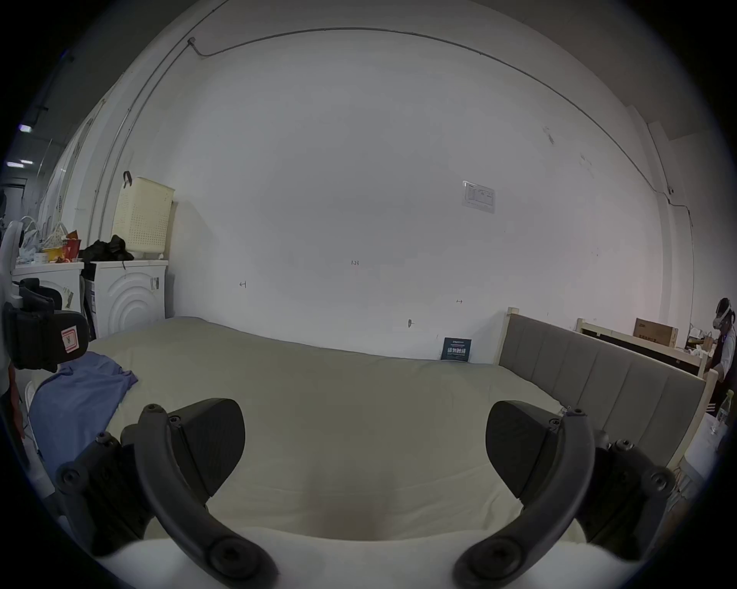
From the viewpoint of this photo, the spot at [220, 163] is 1053 millimeters away.
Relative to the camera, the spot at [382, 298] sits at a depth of 1146 millimeters.
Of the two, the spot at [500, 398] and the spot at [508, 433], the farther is the spot at [500, 398].
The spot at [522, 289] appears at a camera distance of 1156 millimeters.
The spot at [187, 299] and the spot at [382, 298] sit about 1269 millimeters from each other.
